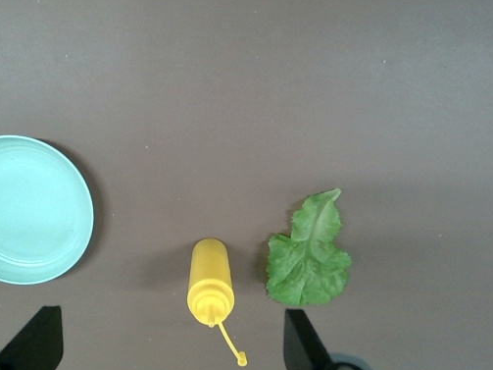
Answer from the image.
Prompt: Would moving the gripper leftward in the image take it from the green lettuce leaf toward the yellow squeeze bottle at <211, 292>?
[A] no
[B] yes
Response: [B] yes

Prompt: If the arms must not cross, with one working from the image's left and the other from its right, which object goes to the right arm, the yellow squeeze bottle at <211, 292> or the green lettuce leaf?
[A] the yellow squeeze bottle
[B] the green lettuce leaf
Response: [B] the green lettuce leaf

